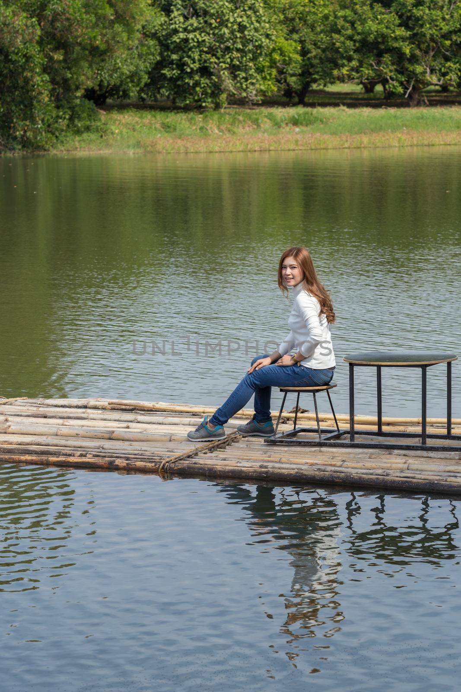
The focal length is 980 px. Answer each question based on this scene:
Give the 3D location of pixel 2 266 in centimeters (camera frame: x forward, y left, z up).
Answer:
(1908, 442, 154)

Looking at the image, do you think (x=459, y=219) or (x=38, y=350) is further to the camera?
(x=459, y=219)

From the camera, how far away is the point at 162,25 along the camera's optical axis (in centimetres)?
5262

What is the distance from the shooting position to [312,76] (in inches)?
2539

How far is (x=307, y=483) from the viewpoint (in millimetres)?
7891

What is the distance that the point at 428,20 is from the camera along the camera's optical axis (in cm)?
5966

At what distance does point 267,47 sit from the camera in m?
54.1

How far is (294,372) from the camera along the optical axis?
25.9 ft

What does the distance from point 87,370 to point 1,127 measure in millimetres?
35676

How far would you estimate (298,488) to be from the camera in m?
7.86

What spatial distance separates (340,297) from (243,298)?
1.58m

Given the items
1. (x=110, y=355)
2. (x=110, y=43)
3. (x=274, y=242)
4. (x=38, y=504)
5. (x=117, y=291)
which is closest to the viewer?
(x=38, y=504)

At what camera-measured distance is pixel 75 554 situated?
6836 millimetres

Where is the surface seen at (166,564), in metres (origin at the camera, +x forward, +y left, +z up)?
(6.62, 0.43, -1.47)

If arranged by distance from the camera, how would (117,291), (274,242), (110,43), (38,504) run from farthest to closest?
(110,43) → (274,242) → (117,291) → (38,504)

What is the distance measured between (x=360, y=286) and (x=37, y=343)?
6052 millimetres

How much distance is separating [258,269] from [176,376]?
24.1 feet

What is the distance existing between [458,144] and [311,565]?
4609 centimetres

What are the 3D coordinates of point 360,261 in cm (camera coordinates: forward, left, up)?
(1923, -253, 166)

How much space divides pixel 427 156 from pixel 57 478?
3671cm

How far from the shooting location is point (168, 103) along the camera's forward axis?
58719mm

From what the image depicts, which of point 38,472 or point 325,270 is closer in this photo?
point 38,472
